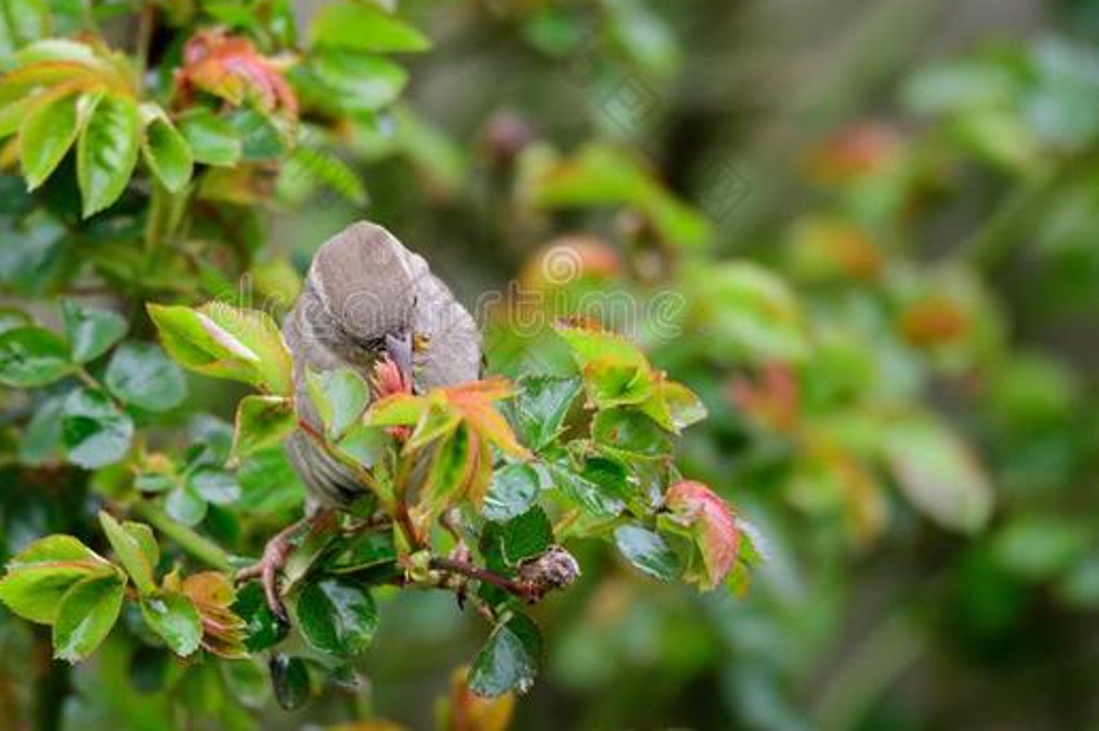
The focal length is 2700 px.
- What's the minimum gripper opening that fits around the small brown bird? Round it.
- 5 cm
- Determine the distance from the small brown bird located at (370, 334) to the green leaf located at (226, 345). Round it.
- 6 cm
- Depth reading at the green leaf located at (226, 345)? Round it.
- 59 cm
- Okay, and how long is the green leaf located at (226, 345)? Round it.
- 3 cm
